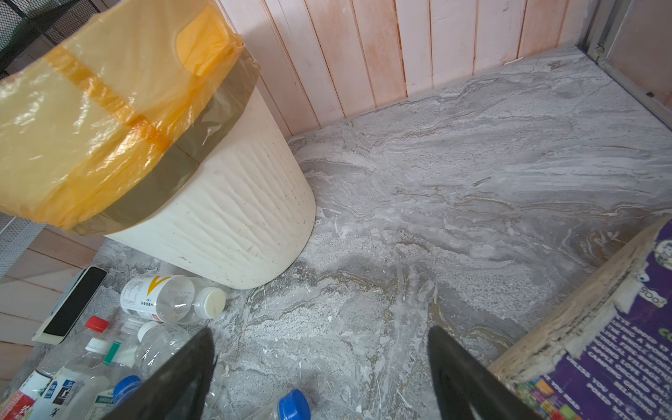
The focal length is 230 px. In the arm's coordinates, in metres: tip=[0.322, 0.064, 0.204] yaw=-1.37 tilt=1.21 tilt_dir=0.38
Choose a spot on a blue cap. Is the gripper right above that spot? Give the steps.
Blue cap: pixel (292, 406)
Spot straight below the gripper: (399, 383)
Gap right in the image ≈ -0.097 m
Gap up in the image ≈ -0.015 m
Image right, in the arm's axes = (cos(yaw), sin(yaw)) = (cos(-1.37), sin(-1.37)) = (0.199, -0.980)
Image up, in the arm's axes = (-sin(yaw), cos(yaw)) = (0.980, 0.199)
Move = gap right × image right + gap up × image up = -0.097 × (0.199, -0.980) + (-0.015) × (0.980, 0.199) = (-0.034, 0.092) m
Target = tip + move = (0.322, 0.064) + (-0.034, 0.092) = (0.288, 0.156) m
Distance to move = √((-0.034)² + 0.092²) = 0.098 m
Lined up (within 0.02 m)? 0.098 ≥ 0.02, so no
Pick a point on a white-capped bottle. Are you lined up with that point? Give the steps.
White-capped bottle: pixel (178, 299)
Spot straight below the gripper: (399, 383)
Gap right in the image ≈ -0.285 m
Gap up in the image ≈ 0.102 m
Image right, in the arm's axes = (cos(yaw), sin(yaw)) = (cos(-1.37), sin(-1.37)) = (0.199, -0.980)
Image up, in the arm's axes = (-sin(yaw), cos(yaw)) = (0.980, 0.199)
Move = gap right × image right + gap up × image up = -0.285 × (0.199, -0.980) + 0.102 × (0.980, 0.199) = (0.043, 0.300) m
Target = tip + move = (0.322, 0.064) + (0.043, 0.300) = (0.365, 0.364) m
Distance to move = √(0.043² + 0.300²) = 0.303 m
Lined up (within 0.02 m)? 0.303 ≥ 0.02, so no
